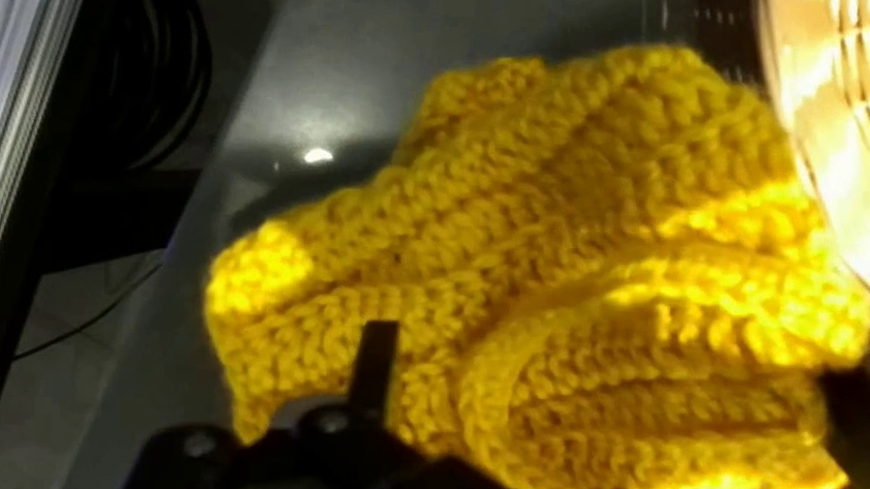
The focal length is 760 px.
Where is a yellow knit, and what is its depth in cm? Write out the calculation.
Position in the image: (582, 240)
Endpoints: (208, 287), (852, 281)
Apparent size = sqrt((852 - 208)^2 + (287 - 281)^2) = 644 px
True size ≈ 14.3 cm
Depth = focal length * true size / apparent size = 760 * 14.3 / 644 = 16.9 cm
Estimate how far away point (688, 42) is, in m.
0.217
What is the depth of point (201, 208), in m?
0.239
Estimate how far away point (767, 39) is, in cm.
15.9
